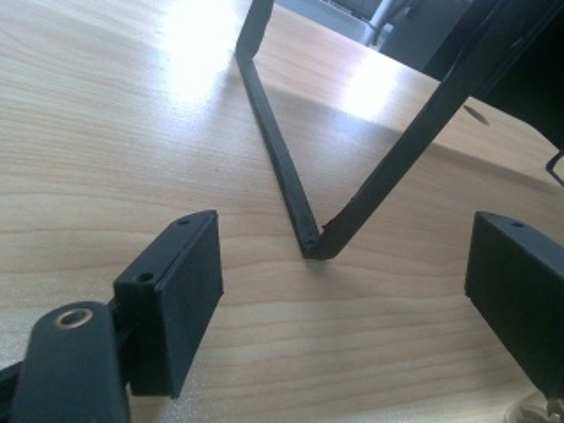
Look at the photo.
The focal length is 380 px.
Please tell me whether the spot at <418, 185> or the spot at <561, 18> is farther from the camera.
The spot at <561, 18> is deeper.

Between the spot at <219, 173> and the spot at <513, 261>, which is at greater depth?
The farther one is the spot at <219, 173>.

Which is nearer to the camera, would you say: the spot at <71, 261> or the spot at <59, 173>?
The spot at <71, 261>.

Is the spot at <476, 164> at less than 30 cm from the camera? Return a boolean.
False

